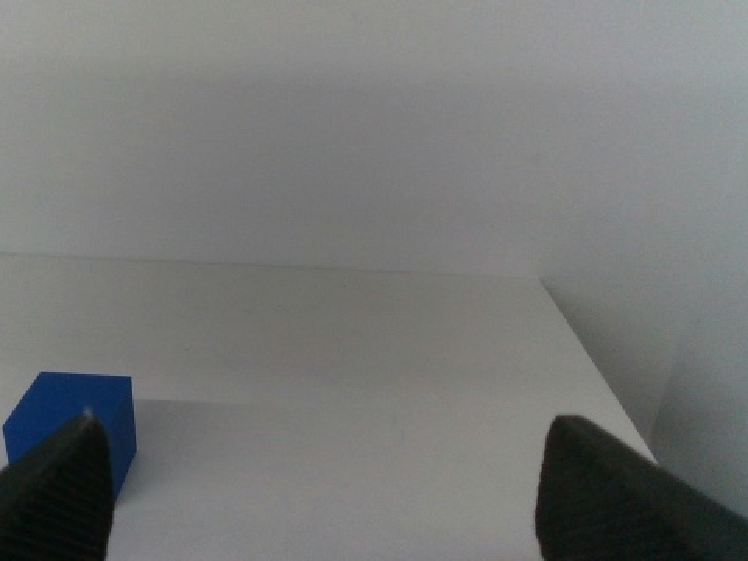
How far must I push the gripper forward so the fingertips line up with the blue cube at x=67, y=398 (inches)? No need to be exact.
9 inches
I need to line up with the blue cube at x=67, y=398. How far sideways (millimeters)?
left 122 millimeters
